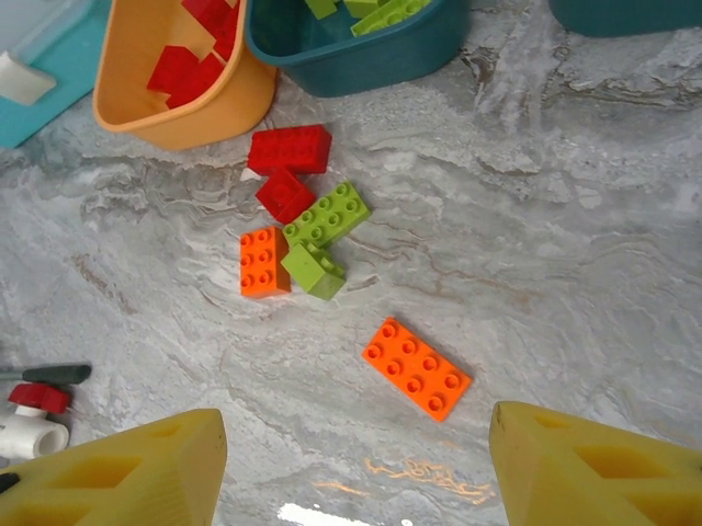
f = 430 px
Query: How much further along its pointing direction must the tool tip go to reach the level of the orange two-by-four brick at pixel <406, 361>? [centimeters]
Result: 14.0 centimeters.
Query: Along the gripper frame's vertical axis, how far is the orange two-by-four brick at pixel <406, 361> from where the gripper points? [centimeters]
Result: Down by 9.2 centimeters.
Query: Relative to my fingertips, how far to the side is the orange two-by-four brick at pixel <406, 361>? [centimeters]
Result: Right by 3.2 centimeters.
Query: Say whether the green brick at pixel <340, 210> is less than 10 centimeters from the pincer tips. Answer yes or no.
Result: No.
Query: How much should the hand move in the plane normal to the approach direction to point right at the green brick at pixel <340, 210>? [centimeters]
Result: Left by 0.9 centimeters, down by 2.4 centimeters.
